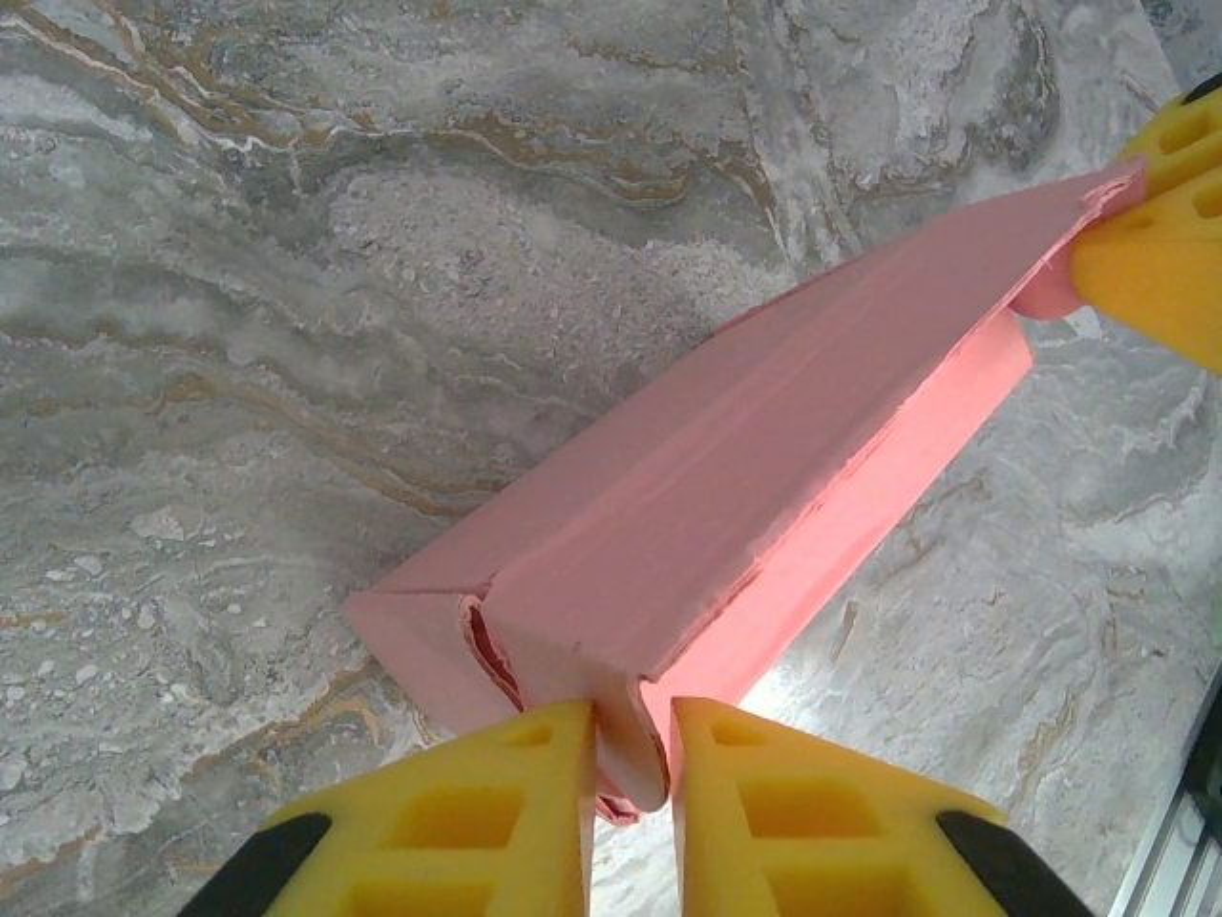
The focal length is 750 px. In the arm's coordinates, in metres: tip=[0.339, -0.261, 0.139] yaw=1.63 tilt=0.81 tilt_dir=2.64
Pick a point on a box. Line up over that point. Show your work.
Box: pixel (766, 476)
Going straight down, the gripper lands at: (616, 737)
Gap right in the picture ≈ 0.026 m
Gap up in the picture ≈ 0.037 m
Picture right, in the arm's axes = (cos(yaw), sin(yaw)) = (cos(1.63), sin(1.63)) = (-0.059, 0.998)
Picture up, in the arm's axes = (-sin(yaw), cos(yaw)) = (-0.998, -0.059)
Move = gap right · picture right + gap up · picture up = 0.026 · (-0.059, 0.998) + 0.037 · (-0.998, -0.059) = (-0.038, 0.024) m
Goal = tip + move = (0.339, -0.261) + (-0.038, 0.024) = (0.301, -0.237) m
Distance to move = √((-0.038)² + 0.024²) = 0.045 m
Already lined up (within 0.02 m)? 0.045 ≥ 0.02, so no
